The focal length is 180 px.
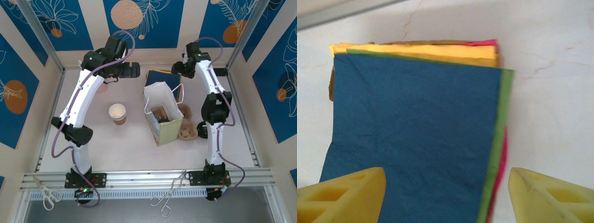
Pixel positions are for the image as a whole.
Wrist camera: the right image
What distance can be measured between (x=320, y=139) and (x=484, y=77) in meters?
0.315

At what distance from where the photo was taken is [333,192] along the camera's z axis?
7.2 centimetres

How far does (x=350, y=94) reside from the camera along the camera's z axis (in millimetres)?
219

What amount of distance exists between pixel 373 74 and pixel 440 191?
14.7cm

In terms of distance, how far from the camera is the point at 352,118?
220mm

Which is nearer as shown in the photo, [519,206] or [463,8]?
[519,206]

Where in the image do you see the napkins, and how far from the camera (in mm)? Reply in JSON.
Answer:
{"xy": [413, 140], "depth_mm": 192}

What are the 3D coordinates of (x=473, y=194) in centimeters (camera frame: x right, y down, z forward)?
(2.7, 7.7, 16.9)

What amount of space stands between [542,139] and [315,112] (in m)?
0.367

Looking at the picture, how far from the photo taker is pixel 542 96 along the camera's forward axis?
0.662 ft

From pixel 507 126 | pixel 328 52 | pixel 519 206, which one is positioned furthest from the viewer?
pixel 328 52

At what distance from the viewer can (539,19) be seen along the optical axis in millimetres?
202

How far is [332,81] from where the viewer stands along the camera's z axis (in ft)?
0.759

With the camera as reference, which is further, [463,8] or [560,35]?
[463,8]

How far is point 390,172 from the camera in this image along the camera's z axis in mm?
200

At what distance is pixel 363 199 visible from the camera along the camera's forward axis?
7.2cm

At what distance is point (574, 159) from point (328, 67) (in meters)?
0.382

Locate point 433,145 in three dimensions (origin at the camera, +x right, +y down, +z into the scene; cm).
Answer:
(-1.1, 3.5, 18.3)
